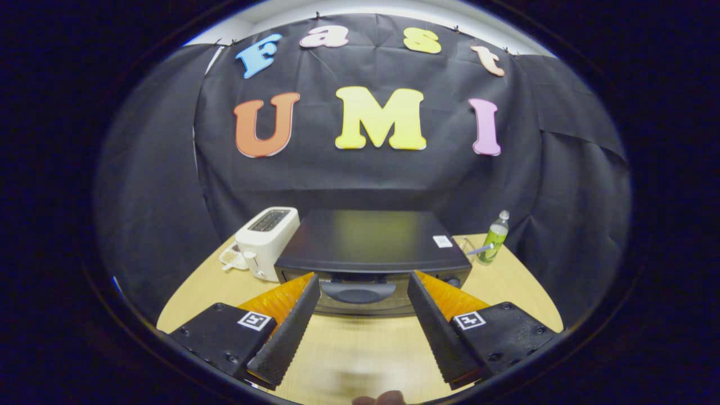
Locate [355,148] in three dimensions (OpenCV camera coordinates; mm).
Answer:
(-35, -242, 646)

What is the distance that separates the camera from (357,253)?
300 millimetres

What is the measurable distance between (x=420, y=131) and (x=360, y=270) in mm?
628

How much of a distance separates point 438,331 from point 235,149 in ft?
2.820

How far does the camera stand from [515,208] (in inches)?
30.00

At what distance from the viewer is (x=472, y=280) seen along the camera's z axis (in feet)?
1.397

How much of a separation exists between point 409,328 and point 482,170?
30.41 inches

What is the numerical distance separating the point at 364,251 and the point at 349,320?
0.209m

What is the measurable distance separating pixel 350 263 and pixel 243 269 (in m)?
0.398

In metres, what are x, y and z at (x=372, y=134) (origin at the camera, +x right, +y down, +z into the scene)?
(0.028, -0.302, 0.635)

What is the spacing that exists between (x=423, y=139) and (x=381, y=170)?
0.744 feet

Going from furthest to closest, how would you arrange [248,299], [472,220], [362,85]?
[472,220] > [362,85] > [248,299]

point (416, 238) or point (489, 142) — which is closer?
point (416, 238)

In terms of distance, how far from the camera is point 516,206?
75.7 centimetres

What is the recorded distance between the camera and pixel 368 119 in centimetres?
61.5

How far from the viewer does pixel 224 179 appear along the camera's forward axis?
0.614m

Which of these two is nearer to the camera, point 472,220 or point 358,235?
point 358,235

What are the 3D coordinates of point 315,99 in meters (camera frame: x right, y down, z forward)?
(-0.192, -0.472, 0.571)

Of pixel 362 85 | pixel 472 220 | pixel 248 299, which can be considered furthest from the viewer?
pixel 472 220

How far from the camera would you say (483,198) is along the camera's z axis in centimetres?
73.6

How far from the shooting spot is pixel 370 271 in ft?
0.835

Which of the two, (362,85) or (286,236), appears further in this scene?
(362,85)

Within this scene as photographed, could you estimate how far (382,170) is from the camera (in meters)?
0.677
